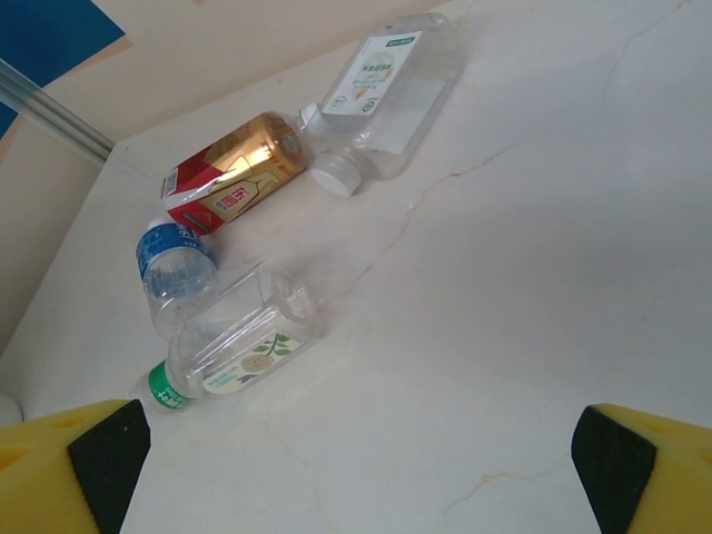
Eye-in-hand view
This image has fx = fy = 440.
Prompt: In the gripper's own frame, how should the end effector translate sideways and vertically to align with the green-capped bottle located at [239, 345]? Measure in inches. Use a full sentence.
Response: To line the gripper up with the green-capped bottle located at [239, 345] in its own frame, it should move 3.2 inches to the left and 4.4 inches down.

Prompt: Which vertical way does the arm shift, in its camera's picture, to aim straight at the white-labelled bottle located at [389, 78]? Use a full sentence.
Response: To line up on the white-labelled bottle located at [389, 78], the camera view shows the gripper should go up.

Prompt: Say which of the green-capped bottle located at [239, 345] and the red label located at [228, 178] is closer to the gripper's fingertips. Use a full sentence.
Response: Comparing distances from the fingertips to the green-capped bottle located at [239, 345] and to the red label located at [228, 178], the shorter one belongs to the green-capped bottle.

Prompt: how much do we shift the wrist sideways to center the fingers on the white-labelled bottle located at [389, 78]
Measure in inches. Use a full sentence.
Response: The arm's lateral step to align the jaws with the white-labelled bottle located at [389, 78] is 1.0 inches to the right.

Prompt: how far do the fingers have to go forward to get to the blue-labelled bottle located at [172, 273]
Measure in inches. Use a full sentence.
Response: The approach depth from the fingertips to the blue-labelled bottle located at [172, 273] is about 10.5 inches.

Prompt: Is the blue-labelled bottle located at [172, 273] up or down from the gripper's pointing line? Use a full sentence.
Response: In the gripper frame, the vertical direction toward the blue-labelled bottle located at [172, 273] is down.

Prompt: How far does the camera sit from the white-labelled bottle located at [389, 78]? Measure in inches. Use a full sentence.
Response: In camera coordinates, the white-labelled bottle located at [389, 78] has a depth of 13.6 inches.

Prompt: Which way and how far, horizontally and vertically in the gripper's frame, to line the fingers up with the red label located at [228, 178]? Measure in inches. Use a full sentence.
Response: Aligning the claw with the red label located at [228, 178] in the gripper frame takes 4.8 inches to the left and 1.5 inches down.

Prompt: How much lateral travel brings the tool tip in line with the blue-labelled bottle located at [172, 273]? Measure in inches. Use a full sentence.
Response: The side offset from the fingertips to the blue-labelled bottle located at [172, 273] works out to 6.4 inches to the left.

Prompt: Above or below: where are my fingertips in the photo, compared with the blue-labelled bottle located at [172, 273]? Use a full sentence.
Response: The fingertips appear below the blue-labelled bottle located at [172, 273] in the photo.

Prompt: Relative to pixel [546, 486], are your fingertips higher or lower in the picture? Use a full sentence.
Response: In the picture, the fingertips appear higher than pixel [546, 486].

